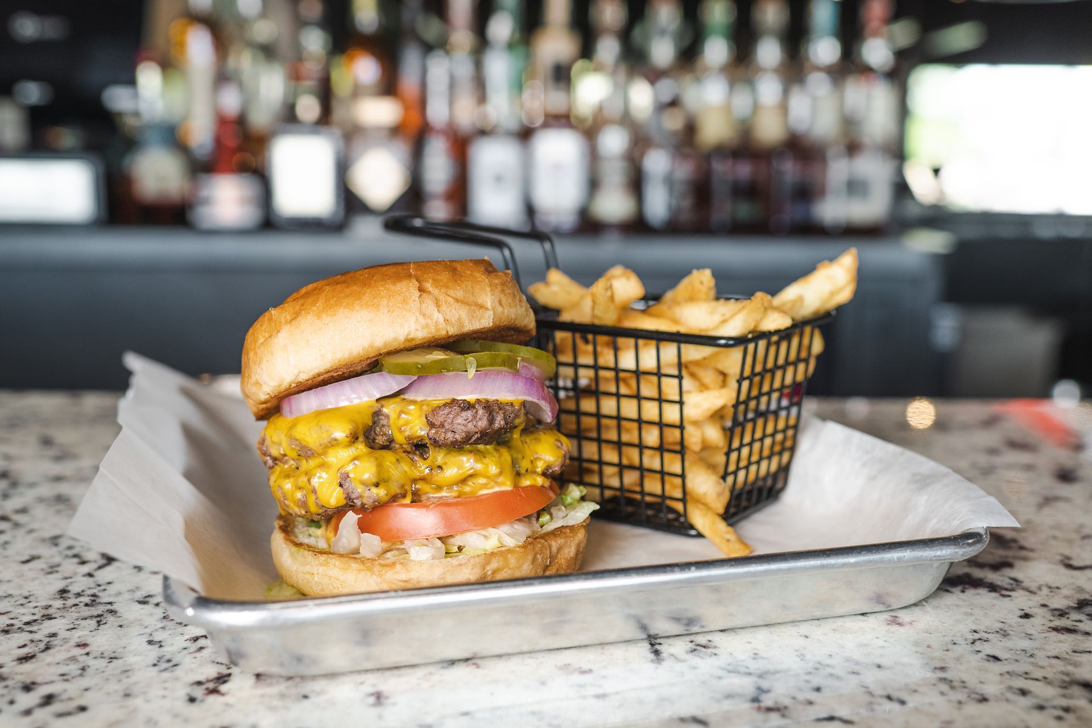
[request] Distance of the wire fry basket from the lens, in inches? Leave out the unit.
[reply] 20.2
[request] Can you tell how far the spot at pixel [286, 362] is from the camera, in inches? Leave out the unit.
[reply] 17.6
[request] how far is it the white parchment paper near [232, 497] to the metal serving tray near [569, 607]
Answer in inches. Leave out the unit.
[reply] 7.7
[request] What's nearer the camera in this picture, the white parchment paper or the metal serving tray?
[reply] metal serving tray
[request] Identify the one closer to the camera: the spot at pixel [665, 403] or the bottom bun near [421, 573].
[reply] bottom bun near [421, 573]
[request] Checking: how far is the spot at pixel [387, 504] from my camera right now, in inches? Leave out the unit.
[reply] 17.8
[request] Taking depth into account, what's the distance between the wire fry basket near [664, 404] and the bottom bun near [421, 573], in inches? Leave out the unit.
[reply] 5.1
